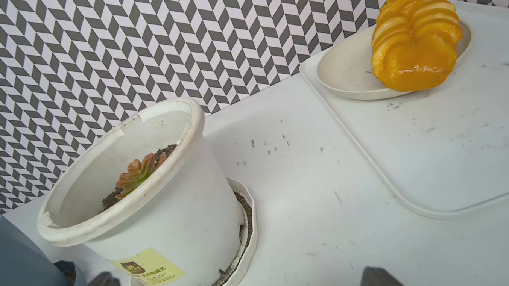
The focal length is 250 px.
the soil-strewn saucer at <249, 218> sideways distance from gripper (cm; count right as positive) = 3.0
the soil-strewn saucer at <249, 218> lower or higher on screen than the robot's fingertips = higher
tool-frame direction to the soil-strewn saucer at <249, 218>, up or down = down
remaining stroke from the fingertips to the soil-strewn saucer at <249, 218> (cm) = 16.0
